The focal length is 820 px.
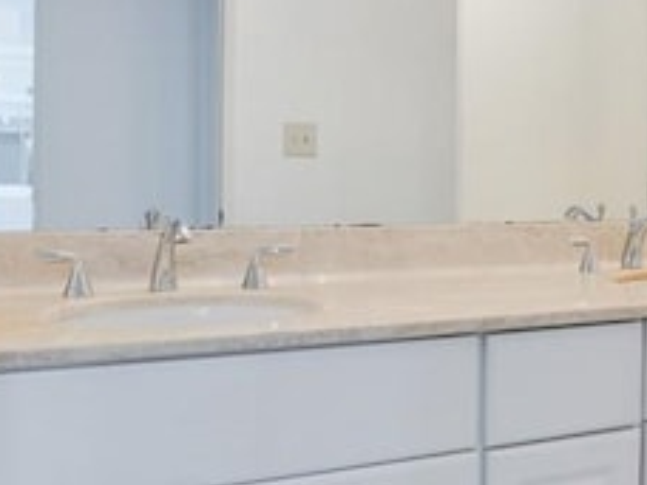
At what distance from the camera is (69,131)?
1.67m

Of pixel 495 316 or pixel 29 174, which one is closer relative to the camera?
pixel 495 316

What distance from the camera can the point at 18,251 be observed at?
1614 millimetres

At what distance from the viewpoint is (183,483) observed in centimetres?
115

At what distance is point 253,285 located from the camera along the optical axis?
1642 mm

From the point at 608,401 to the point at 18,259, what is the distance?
1081 millimetres

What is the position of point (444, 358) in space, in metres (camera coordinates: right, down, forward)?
(0.19, 0.17, 1.24)

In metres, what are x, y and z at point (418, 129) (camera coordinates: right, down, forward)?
(0.22, -0.26, 1.86)

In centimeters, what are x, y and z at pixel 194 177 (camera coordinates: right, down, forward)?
(-25, -14, 173)

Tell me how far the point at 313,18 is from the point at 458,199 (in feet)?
1.71

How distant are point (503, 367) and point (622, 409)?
9.8 inches

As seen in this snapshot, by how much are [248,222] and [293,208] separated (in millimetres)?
100

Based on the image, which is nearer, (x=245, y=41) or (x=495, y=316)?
(x=495, y=316)

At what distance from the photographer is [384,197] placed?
1.83m

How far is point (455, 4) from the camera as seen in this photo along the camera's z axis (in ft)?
6.19

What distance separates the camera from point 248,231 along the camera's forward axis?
1736mm

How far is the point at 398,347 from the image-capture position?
1.22 metres

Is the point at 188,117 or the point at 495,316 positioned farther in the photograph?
the point at 188,117

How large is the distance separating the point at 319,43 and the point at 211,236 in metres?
0.48

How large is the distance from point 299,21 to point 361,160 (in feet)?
1.08

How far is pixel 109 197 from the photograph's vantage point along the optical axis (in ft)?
5.49
